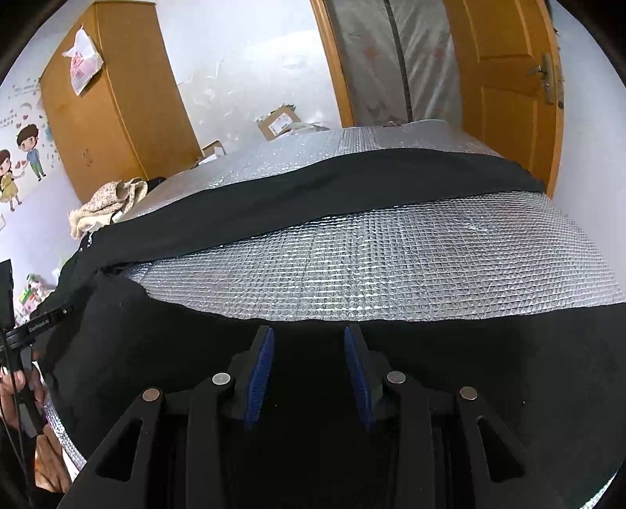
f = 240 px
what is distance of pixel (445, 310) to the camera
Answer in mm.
125

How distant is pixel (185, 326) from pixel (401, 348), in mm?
146

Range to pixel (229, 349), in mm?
136

